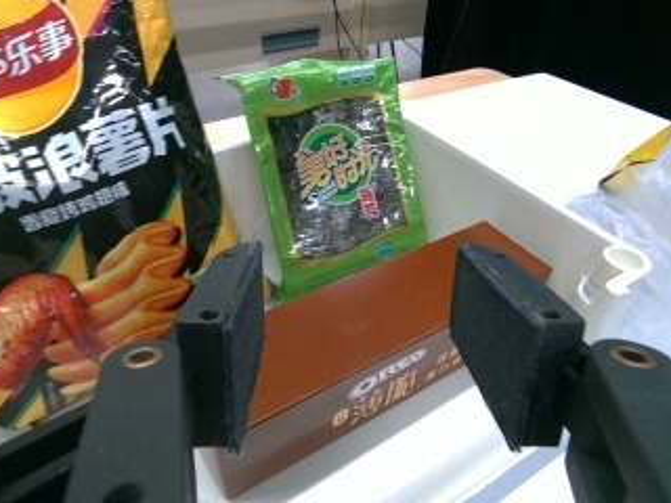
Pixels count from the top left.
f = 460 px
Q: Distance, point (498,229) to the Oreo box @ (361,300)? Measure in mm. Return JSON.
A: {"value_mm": 98}
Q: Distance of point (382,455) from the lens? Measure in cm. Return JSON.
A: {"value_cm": 21.2}
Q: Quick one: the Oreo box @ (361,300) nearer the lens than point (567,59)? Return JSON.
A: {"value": true}
